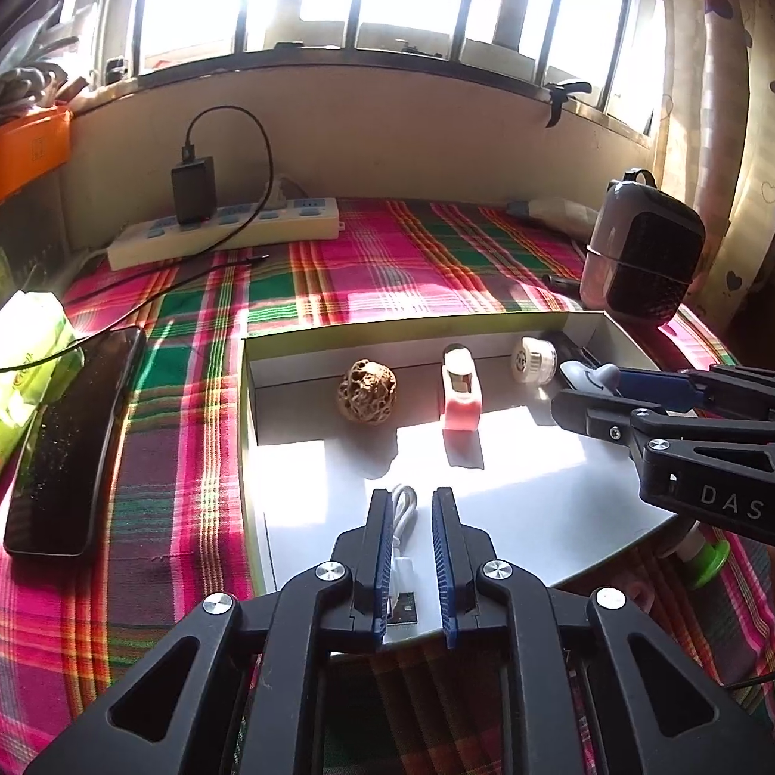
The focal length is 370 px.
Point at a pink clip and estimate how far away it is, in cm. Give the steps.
Position in the image: (458, 372)
Opposite edges: (442, 389), (480, 389)
Span in the image = 480 − 442 = 38 px
Actual span ≈ 1.9 cm
Distance = focal length × actual span / span in the image = 370 × 1.9 / 38 = 18.5 cm
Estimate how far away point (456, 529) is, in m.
0.095
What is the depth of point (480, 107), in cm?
37.5
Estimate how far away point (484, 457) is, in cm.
17.9
